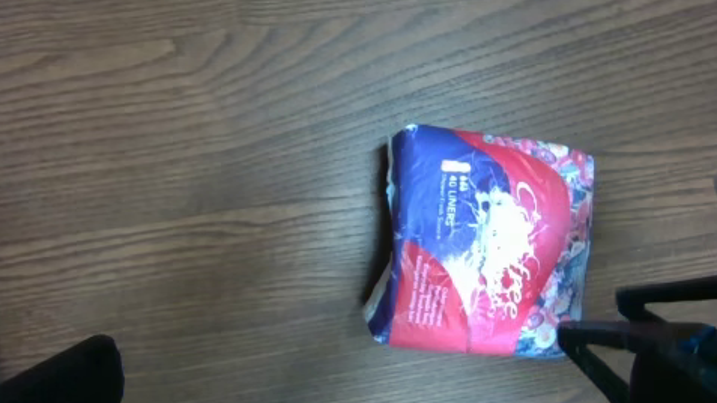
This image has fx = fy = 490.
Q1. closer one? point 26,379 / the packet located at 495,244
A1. point 26,379

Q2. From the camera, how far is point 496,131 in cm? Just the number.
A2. 34.7

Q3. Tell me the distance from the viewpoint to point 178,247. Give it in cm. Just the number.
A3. 33.1

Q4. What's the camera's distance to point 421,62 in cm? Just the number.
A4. 34.7

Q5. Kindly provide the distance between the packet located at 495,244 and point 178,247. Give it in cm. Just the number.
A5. 20.6

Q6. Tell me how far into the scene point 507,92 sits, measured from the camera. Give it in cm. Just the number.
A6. 34.9

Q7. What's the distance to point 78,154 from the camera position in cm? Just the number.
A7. 33.0

